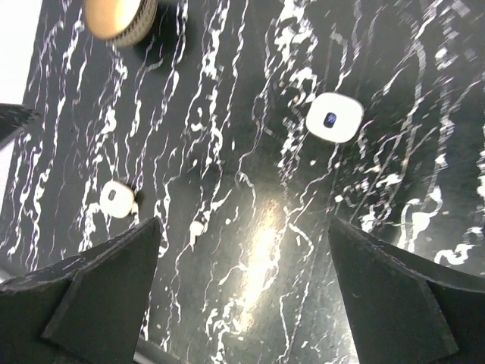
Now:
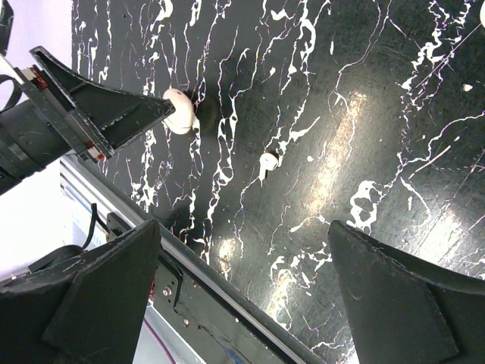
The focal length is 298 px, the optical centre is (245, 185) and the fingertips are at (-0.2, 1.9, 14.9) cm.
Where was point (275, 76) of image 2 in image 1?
[197, 166]
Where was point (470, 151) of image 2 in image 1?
[323, 199]
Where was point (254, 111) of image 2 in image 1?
[183, 192]
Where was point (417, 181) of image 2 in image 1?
[299, 224]
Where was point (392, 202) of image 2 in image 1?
[287, 242]
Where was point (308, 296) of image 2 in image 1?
[241, 341]
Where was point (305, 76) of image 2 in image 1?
[218, 165]
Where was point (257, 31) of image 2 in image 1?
[181, 138]
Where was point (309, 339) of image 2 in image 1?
out of view
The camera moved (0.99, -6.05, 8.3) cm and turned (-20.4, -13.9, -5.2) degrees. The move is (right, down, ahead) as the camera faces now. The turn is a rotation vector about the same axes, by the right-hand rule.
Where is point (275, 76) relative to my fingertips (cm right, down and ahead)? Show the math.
In image 1: (197, 166)
Lens distortion: small
Without the rotation = (197, 166) rotated by (20.4, 13.9, 5.2) degrees = (277, 51)
Disparity in y = 51 - 76 = -25 px
Pixels from centre = 51 - 185 = -134 px
Depth = (focal length * move down - pixels from centre * move ahead) / disparity = (298 * (-6.05) - (-134) * 8.3) / (-25) = (-1802.9 - (-1112.2)) / (-25) = -690.7 / (-25) = 27.6 cm
Right of the camera = (x - centre x) * depth / focal length = (275 - 245) * 27.6 / 298 = 2.8 cm
Down from the camera = (y - centre y) * depth / focal length = (76 - 185) * 27.6 / 298 = -10.1 cm
From the fingertips = (right, down, depth) - fingertips = (2.8, -10.1, 27.6) - (-0.2, 1.9, 14.9) = (3.0, -12.0, 12.7) cm
Would the fingertips close on that exact spot? no
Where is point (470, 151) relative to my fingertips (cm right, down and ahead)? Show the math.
In image 1: (323, 199)
Lens distortion: small
Without the rotation = (323, 199) rotated by (20.4, 13.9, 5.2) degrees = (417, 97)
Disparity in y = 97 - 151 = -54 px
Pixels from centre = 97 - 185 = -88 px
Depth = (focal length * move down - pixels from centre * move ahead) / disparity = (298 * (-6.05) - (-88) * 8.3) / (-54) = (-1802.9 - (-730.4)) / (-54) = -1072.5 / (-54) = 19.9 cm
Right of the camera ~ 15.3 cm
Down from the camera ~ -2.3 cm
From the fingertips = (right, down, depth) - fingertips = (15.3, -2.3, 19.9) - (-0.2, 1.9, 14.9) = (15.5, -4.2, 5.0) cm
Would the fingertips close on that exact spot? no
